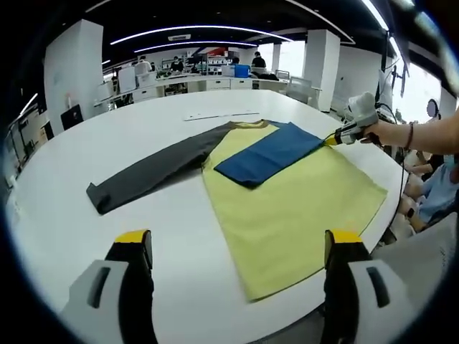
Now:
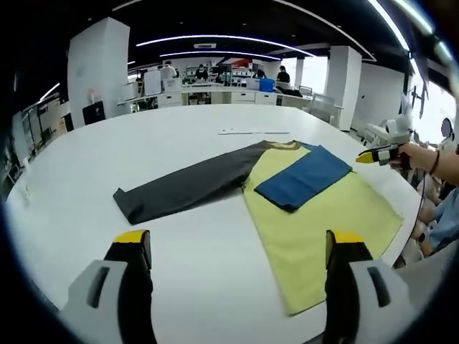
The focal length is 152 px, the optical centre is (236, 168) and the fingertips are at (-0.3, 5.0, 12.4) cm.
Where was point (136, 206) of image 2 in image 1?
[103, 197]
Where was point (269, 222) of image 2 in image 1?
[227, 200]
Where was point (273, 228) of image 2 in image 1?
[232, 205]
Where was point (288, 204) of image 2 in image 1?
[248, 180]
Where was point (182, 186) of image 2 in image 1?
[145, 173]
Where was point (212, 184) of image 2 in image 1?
[172, 167]
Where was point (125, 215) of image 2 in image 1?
[95, 207]
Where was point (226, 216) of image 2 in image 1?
[183, 197]
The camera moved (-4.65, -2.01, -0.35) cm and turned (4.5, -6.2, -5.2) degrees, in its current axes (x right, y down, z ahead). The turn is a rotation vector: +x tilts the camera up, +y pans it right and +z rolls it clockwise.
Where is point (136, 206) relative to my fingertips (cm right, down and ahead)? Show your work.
Same point in image 1: (103, 197)
Lens distortion: too large to triangulate
Depth ≈ 21.7 cm
Right of the camera ≈ -17.5 cm
Down from the camera ≈ 6.8 cm
From the fingertips = (right, down, depth) - fingertips = (-17.5, 6.8, 21.7) - (-0.3, 5.0, 12.4) = (-17.2, 1.8, 9.3) cm
Between the fingers? no
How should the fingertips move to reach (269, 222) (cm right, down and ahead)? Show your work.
Same point in image 1: (227, 200)
Lens distortion: too large to triangulate
Depth ≈ 22.4 cm
Right of the camera ≈ 5.2 cm
Down from the camera ≈ 8.5 cm
From the fingertips = (right, down, depth) - fingertips = (5.2, 8.5, 22.4) - (-0.3, 5.0, 12.4) = (5.5, 3.5, 10.0) cm
Between the fingers? no
